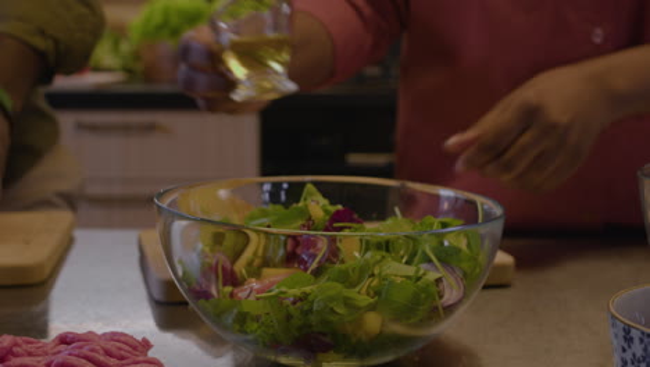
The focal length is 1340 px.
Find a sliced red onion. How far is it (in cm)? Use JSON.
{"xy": [446, 284], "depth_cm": 87.9}
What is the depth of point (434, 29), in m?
1.417
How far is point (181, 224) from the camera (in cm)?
89.6
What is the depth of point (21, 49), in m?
1.408
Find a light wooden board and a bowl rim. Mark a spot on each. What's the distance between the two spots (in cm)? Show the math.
Light wooden board: at (172, 294), depth ≈ 104.9 cm
Bowl rim: at (331, 178), depth ≈ 106.2 cm
Offset in the image plane ≈ 15.4 cm
Depth offset = 106.2 - 104.9 = 1.3 cm
Straight-line distance = √(offset in the image plane² + depth offset²) = √(15.4² + 1.3²) = 15.5 cm
